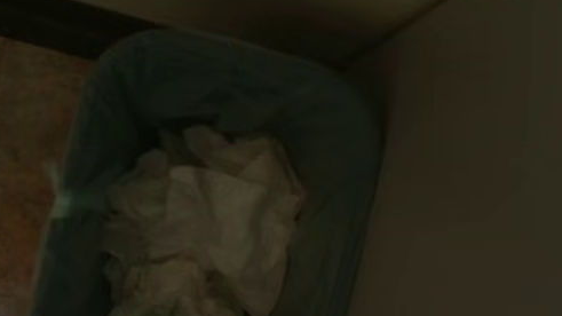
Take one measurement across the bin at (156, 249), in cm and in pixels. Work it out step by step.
True size ≈ 27.0 cm
Endpoints: (49, 226), (350, 291)
Size in the image = √((350 − 49)² + (291 − 226)²) = 308 px
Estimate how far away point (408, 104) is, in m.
0.58
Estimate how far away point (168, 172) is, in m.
0.75
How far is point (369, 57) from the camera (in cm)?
71.3
